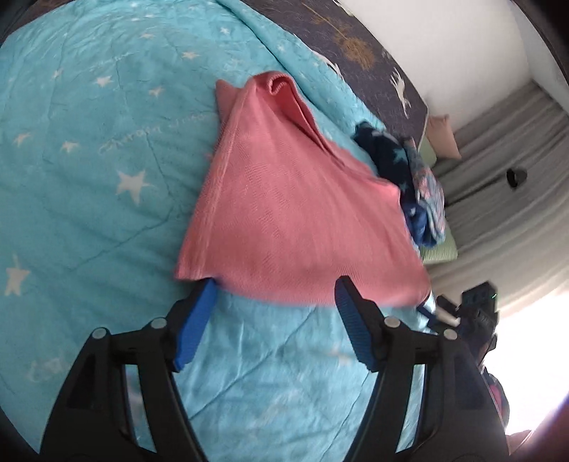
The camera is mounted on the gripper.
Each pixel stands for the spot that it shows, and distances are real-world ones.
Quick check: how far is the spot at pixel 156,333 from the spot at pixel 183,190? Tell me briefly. roughly 9.1 centimeters
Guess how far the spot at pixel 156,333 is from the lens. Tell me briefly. The camera is 6.7 centimeters from the spot at pixel 156,333.
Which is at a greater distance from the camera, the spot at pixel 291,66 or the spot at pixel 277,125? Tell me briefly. The spot at pixel 291,66 lies farther out.
